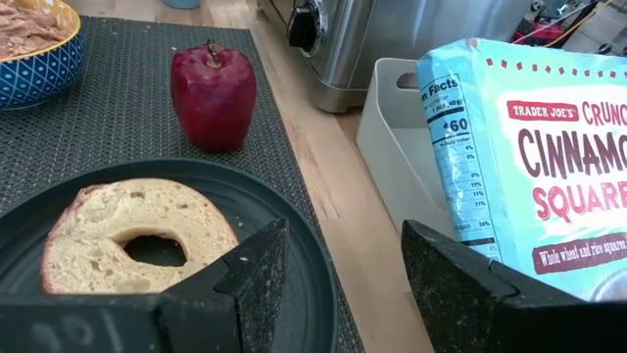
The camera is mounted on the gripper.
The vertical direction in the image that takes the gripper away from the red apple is down.
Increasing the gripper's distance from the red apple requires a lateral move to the right.
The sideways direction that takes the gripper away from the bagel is right.
